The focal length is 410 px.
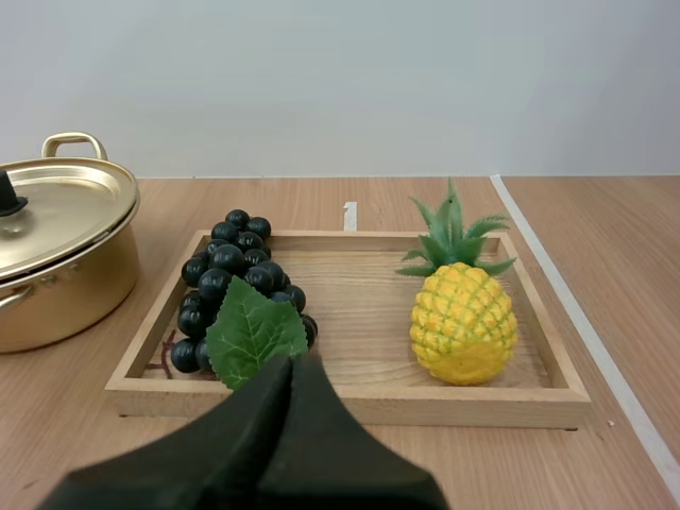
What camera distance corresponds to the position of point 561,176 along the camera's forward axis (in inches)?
18.53

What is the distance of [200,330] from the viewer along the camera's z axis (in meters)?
0.236

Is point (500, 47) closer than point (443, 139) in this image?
Yes

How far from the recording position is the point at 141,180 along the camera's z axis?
48.8 cm

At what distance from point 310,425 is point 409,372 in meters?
0.186

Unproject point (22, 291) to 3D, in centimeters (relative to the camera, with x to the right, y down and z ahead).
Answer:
(-18.9, 1.9, 24.1)

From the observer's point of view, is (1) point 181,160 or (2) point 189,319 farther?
(1) point 181,160

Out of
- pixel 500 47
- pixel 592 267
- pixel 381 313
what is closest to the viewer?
pixel 381 313

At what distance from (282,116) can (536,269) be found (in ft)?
0.971

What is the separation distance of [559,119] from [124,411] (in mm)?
473

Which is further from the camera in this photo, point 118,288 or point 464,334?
point 118,288

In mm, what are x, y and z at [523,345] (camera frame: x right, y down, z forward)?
(116, 56, 264)

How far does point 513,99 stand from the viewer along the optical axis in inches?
16.72

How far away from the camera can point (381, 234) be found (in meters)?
0.341

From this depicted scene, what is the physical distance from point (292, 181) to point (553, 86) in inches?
11.49

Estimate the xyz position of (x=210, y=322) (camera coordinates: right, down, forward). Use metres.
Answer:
(-0.076, 0.037, 0.238)

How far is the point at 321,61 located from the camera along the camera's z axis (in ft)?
1.334

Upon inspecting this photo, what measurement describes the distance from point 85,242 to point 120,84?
252 millimetres

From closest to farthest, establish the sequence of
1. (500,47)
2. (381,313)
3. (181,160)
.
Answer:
(381,313), (500,47), (181,160)

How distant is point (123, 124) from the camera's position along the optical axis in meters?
0.452

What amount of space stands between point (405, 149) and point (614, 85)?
21.8 cm

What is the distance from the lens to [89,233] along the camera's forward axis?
0.865 feet

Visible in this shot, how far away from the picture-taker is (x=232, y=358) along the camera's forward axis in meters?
0.211
